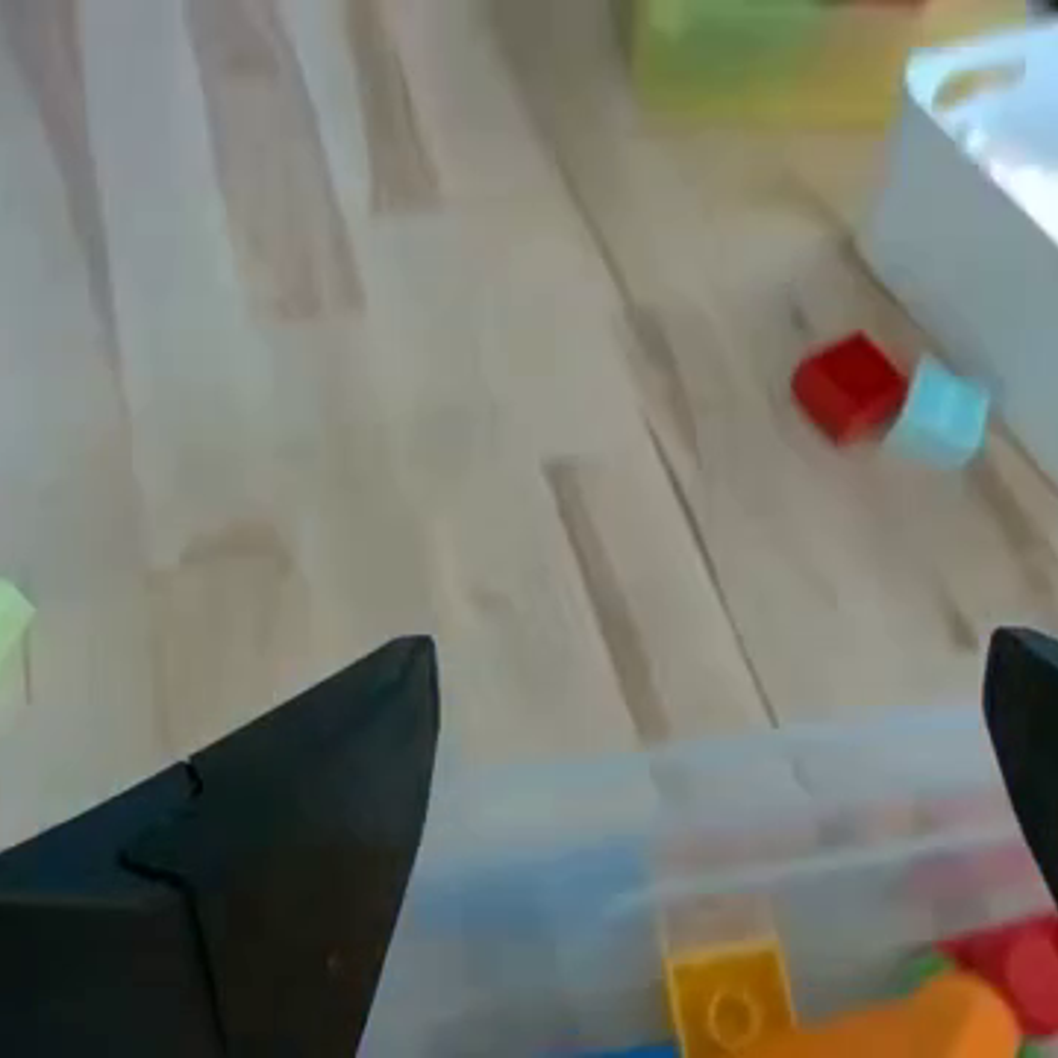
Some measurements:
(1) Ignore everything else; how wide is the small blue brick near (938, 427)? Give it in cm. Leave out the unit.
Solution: 3.3
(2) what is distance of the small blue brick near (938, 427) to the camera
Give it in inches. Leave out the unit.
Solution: 14.4
